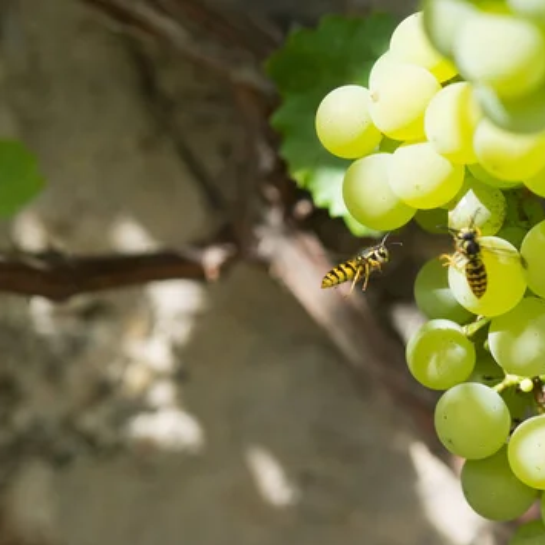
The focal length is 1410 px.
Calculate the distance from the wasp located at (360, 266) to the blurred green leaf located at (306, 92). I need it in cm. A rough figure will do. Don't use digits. Eight centimetres
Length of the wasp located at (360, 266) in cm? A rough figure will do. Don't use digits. Two centimetres
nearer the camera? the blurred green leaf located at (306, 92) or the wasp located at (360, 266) The wasp
